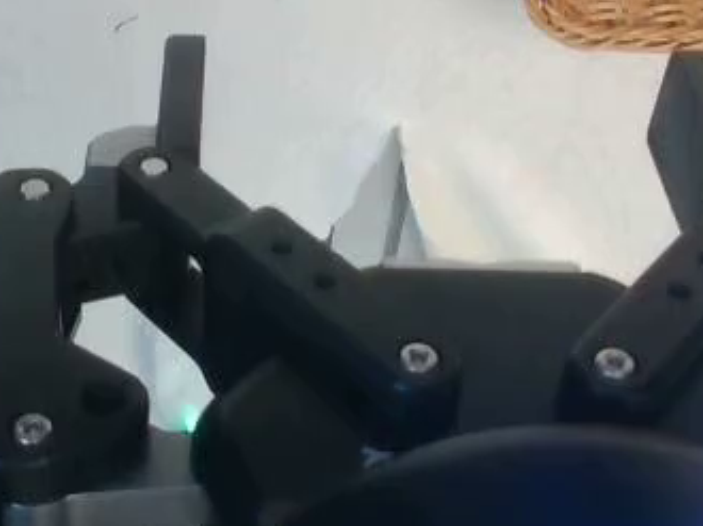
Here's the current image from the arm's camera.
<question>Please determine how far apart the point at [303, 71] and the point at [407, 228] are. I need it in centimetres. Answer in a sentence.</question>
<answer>Taking depth into account, the point at [303, 71] and the point at [407, 228] are 13.1 cm apart.</answer>
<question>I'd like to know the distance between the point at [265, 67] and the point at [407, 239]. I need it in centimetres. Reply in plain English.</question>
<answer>Straight-line distance, the point at [265, 67] to the point at [407, 239]: 15.1 cm.</answer>
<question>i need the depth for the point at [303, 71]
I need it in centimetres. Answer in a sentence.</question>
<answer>Along the camera's viewing axis, the point at [303, 71] is 67.5 cm out.</answer>
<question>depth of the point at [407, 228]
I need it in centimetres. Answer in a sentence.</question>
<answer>Measured from the camera, the point at [407, 228] is 76.0 cm away.</answer>
